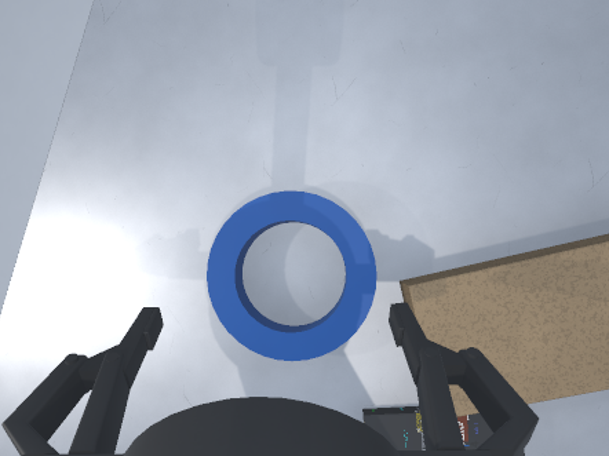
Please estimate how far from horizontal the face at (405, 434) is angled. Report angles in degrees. 0 deg
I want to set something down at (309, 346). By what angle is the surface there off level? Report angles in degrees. 0 deg
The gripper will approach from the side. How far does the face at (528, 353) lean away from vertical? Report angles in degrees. 90 deg
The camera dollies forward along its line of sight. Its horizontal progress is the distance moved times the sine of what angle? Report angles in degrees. 5 deg
